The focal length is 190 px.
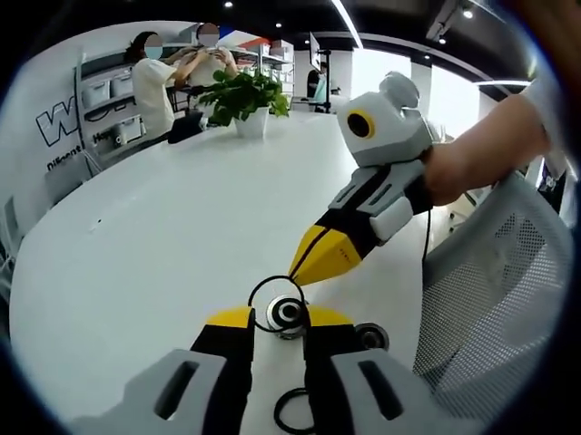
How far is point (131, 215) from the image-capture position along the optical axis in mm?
305

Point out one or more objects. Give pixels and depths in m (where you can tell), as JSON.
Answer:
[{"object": "small metal wheel", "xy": [286, 314], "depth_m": 0.154}, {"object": "thin black rubber ring", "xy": [273, 287]}, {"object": "bare wheel", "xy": [371, 336], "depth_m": 0.133}, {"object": "loose ring", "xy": [296, 413]}]

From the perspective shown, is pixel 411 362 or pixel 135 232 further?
pixel 135 232

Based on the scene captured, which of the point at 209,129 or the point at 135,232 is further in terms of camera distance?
the point at 209,129

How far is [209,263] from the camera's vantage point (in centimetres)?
22.3

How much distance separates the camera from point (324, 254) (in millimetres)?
124

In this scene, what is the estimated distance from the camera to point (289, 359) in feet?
0.448

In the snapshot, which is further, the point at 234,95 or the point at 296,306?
the point at 234,95

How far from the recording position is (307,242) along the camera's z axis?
0.151 metres

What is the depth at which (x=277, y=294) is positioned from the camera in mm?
192

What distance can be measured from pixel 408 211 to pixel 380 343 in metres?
0.112

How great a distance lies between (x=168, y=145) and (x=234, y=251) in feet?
2.810

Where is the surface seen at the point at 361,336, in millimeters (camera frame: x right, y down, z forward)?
(63, 98, 133)

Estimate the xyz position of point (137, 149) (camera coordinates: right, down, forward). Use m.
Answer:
(-1.741, -0.823, 1.606)

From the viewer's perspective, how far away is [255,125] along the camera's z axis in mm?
710

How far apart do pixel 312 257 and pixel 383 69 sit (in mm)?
5343

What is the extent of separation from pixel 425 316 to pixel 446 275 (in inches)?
2.40

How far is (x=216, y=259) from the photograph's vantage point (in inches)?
8.98
